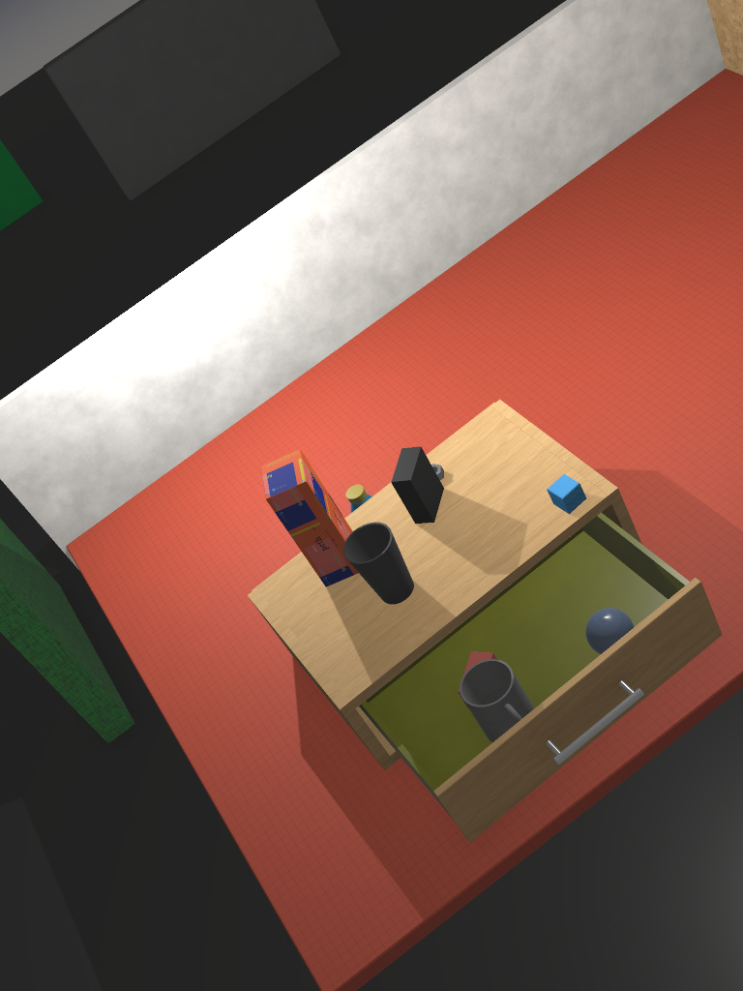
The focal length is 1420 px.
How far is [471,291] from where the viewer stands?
105.58 inches

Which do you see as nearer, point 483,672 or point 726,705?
point 483,672

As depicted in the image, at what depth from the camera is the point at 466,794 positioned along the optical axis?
1.804m

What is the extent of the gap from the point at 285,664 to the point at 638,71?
136.4 centimetres

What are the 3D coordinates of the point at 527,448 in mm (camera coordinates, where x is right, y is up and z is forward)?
(232, 70, 2102)

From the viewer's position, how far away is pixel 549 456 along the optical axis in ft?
6.799

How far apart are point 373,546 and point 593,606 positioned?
0.329m

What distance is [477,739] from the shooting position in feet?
6.428

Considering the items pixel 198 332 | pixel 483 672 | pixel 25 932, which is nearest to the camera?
pixel 483 672

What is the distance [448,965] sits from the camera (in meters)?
2.455

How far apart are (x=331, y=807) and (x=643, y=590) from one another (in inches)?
21.27

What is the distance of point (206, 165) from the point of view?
15.685 feet

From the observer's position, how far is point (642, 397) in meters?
2.307

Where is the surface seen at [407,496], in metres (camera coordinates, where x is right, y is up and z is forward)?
(0.052, -0.002, 2.046)

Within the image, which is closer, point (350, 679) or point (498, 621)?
point (350, 679)

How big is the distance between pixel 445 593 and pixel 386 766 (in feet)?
0.868

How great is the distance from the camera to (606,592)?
2040 mm

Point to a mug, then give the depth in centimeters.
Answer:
[489, 689], 195.6 centimeters

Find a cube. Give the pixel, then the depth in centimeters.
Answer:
[566, 494], 196.0 centimeters
